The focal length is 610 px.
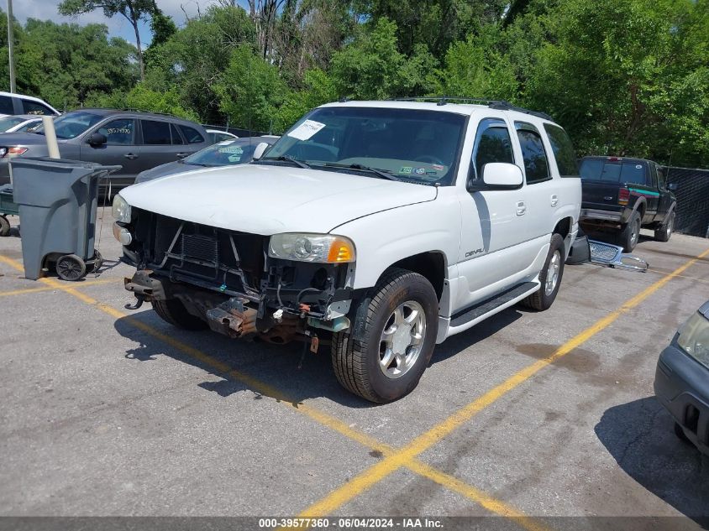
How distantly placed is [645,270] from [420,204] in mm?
7510

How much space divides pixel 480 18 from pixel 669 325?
76.3ft

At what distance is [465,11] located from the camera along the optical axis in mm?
25528

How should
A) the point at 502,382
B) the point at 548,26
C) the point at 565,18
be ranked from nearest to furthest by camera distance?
the point at 502,382 < the point at 565,18 < the point at 548,26

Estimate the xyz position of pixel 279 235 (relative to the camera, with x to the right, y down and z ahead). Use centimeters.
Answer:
(-42, -17, 346)

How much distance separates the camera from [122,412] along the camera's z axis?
3.80m

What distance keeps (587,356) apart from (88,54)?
53.8 meters

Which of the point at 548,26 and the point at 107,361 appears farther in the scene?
the point at 548,26

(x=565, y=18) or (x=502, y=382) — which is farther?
(x=565, y=18)

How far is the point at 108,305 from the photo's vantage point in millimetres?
5900

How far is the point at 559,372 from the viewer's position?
204 inches

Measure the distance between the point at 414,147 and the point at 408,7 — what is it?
2326 centimetres

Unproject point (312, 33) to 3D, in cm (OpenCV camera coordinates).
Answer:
(-218, -1220, 3219)

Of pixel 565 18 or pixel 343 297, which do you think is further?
pixel 565 18

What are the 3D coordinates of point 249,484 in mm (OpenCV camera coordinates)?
(-539, 1130, 3166)

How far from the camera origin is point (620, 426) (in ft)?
13.9

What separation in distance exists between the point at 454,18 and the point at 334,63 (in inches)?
290

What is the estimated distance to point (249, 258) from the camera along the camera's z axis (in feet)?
12.1

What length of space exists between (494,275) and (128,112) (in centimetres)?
922

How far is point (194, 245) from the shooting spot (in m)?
3.95

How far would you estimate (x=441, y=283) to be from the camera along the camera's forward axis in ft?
14.6

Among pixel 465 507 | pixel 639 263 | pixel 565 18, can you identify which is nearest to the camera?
pixel 465 507

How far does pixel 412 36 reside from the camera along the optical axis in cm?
2662
